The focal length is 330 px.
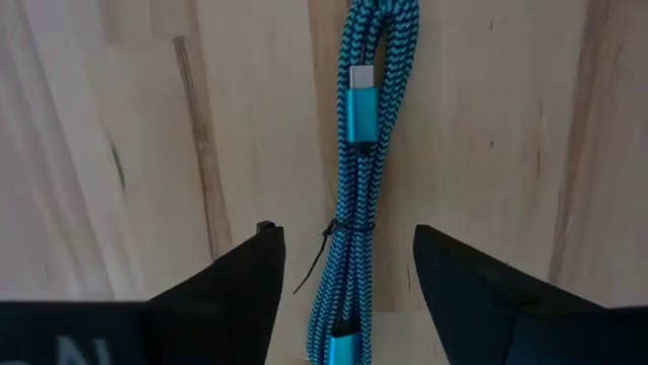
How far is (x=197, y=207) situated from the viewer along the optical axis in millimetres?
150

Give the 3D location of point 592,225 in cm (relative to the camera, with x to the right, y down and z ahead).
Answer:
(11.1, 1.6, 13.4)

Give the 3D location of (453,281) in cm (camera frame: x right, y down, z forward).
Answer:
(3.1, 2.4, 8.1)

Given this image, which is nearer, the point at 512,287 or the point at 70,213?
the point at 512,287

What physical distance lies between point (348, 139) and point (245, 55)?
2.10 inches

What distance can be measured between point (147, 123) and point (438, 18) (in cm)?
12.4

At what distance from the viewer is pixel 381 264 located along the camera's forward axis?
149mm

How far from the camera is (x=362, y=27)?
0.111 m

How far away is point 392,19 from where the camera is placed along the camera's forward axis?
0.365 ft

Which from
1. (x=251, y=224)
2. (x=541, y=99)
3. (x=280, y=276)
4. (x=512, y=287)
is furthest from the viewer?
(x=251, y=224)

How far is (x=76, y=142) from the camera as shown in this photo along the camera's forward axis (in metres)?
0.146

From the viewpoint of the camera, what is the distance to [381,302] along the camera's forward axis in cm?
15.6

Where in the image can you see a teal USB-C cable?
[361,132]

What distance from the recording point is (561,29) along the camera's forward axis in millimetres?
114

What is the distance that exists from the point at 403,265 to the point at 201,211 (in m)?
0.095

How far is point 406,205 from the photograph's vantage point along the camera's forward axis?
140 mm

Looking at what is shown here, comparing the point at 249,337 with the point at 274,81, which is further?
the point at 274,81

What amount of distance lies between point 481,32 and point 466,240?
0.271 feet
